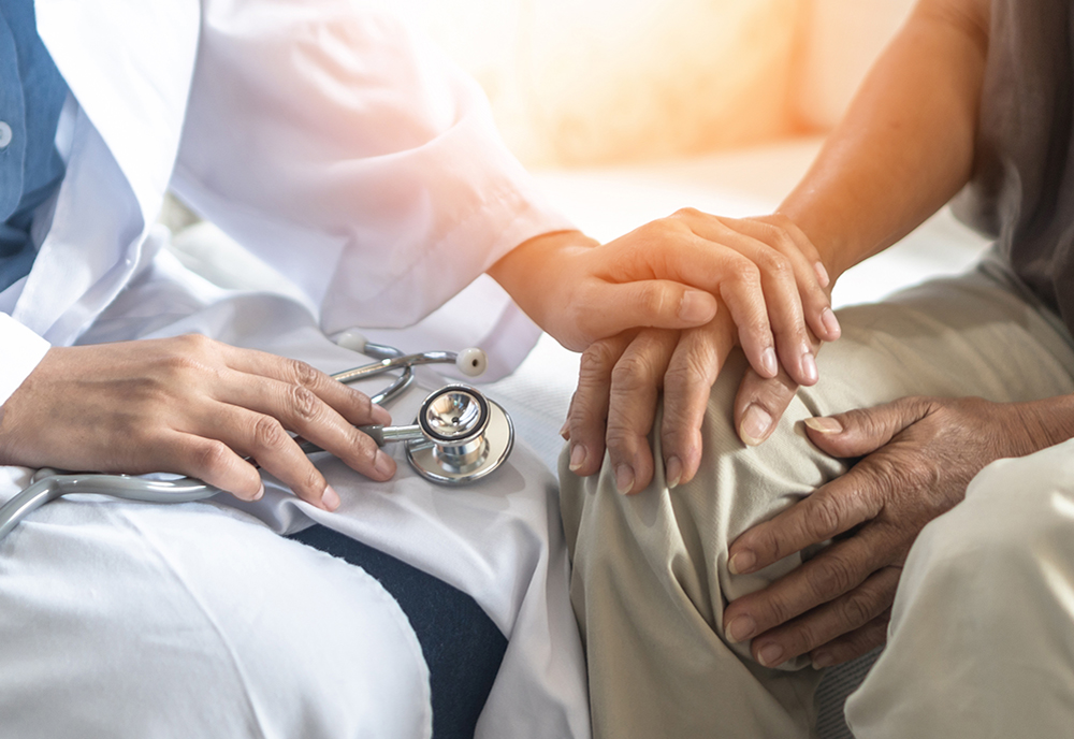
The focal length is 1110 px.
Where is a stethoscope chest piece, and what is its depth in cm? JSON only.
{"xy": [460, 436], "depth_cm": 45.5}
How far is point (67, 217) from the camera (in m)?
0.523
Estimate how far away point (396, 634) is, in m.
0.423
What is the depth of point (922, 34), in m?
0.590
